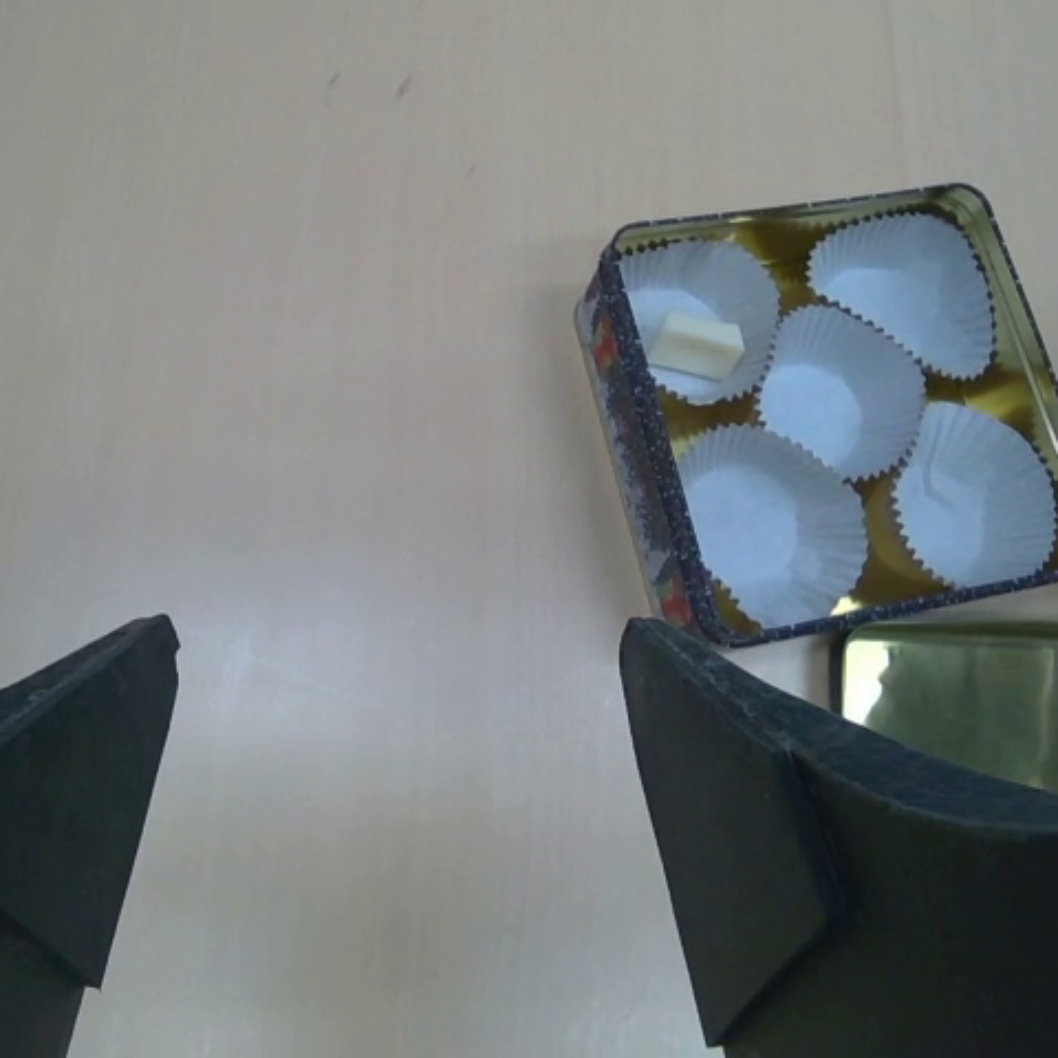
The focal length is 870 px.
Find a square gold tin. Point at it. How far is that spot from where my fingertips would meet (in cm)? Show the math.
Where the fingertips would meet: pixel (397, 635), depth ~ 14.9 cm
Square gold tin: pixel (649, 424), depth ~ 32.9 cm
Forward = object depth - fingertip depth = 32.9 - 14.9 = 18.0 cm
Right of the fingertips ~ 8.9 cm
Down from the fingertips ~ -6.1 cm
Distance = sqrt(forward**2 + right**2 + down**2) = sqrt(18.0**2 + 8.9**2 + (-6.1)**2) = 21.0 cm
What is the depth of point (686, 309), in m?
0.375
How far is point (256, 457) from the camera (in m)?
0.355
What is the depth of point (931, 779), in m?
0.079
